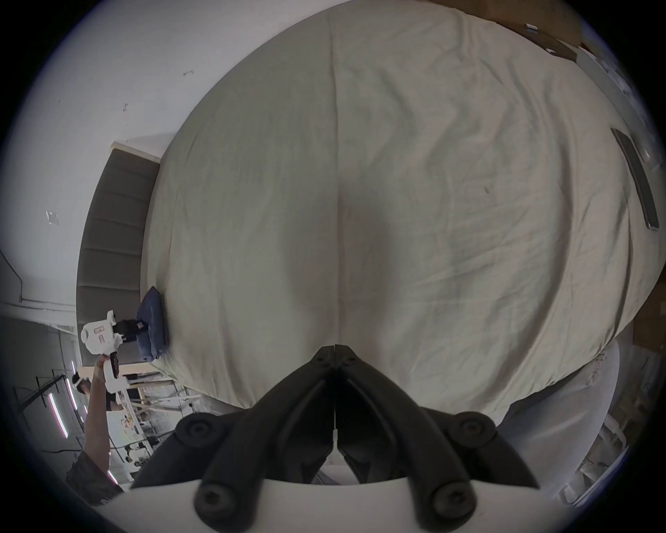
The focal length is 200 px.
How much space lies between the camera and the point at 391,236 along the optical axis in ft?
0.516

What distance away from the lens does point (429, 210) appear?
0.145 metres

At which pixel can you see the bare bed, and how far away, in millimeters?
[396, 180], 159 millimeters

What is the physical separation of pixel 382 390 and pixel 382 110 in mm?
246

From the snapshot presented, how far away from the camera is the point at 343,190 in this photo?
7.13 inches

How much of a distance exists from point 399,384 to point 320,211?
6.90 inches

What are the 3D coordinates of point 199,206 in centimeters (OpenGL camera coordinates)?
(-26.4, 11.9, -32.0)

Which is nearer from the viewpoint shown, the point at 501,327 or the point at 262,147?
the point at 501,327

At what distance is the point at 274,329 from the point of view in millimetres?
203

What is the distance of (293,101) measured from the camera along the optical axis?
0.234 meters

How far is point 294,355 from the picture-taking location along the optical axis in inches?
7.44

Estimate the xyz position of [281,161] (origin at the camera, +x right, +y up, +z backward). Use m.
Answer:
(-0.065, 0.134, -0.224)

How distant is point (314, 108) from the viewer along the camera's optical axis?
21.3 centimetres

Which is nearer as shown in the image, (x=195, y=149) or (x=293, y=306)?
(x=293, y=306)

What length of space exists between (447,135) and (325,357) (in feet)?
0.684

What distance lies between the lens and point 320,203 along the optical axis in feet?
0.628

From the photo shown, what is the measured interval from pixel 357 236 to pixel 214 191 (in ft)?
0.942

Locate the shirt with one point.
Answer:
(152, 323)

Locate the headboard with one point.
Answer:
(111, 234)

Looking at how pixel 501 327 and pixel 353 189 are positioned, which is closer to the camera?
pixel 501 327
